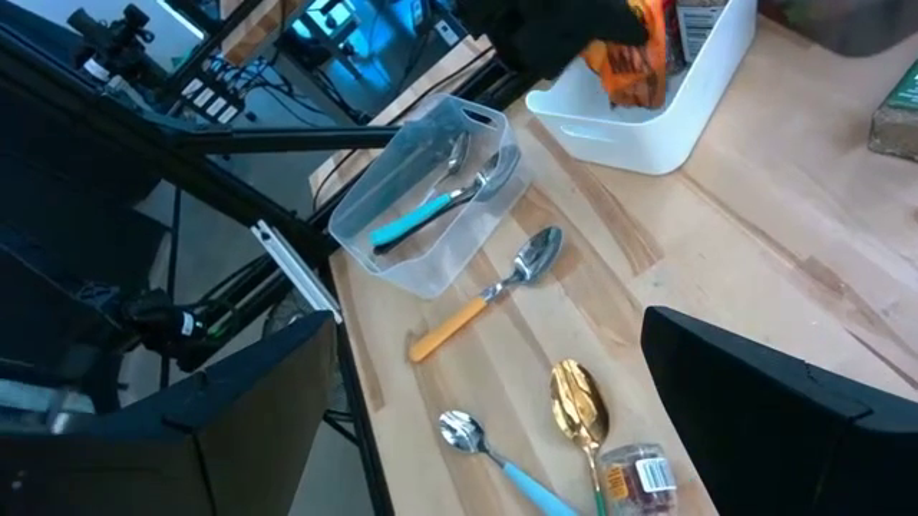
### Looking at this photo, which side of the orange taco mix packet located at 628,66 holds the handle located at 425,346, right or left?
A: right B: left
B: left

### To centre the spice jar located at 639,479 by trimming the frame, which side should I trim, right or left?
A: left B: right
A: left

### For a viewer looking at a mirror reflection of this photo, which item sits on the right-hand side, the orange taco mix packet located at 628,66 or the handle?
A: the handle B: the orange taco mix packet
A: the handle

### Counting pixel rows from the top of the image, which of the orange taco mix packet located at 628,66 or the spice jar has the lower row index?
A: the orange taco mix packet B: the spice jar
A: the orange taco mix packet

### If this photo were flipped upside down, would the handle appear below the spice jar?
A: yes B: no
A: yes

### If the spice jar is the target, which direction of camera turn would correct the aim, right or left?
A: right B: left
A: right

